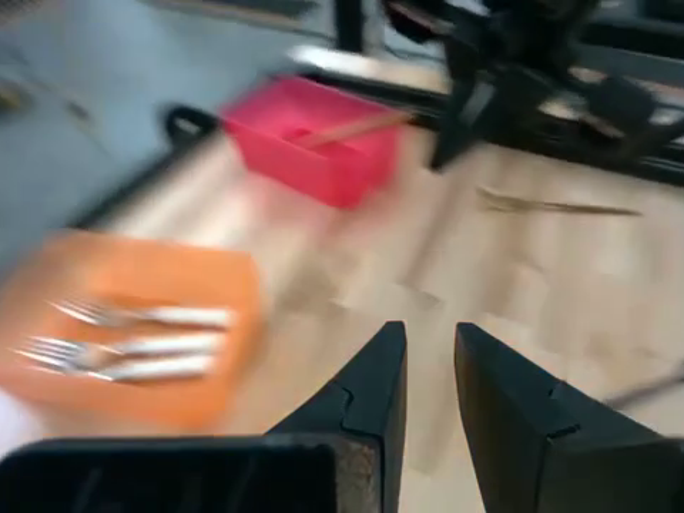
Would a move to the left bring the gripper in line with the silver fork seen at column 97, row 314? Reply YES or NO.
YES

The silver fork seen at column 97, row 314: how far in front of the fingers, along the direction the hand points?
That'd be 25.7 centimetres.

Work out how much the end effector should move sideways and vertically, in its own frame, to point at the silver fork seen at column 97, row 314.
Move the gripper 26.2 centimetres to the left and 12.2 centimetres down.

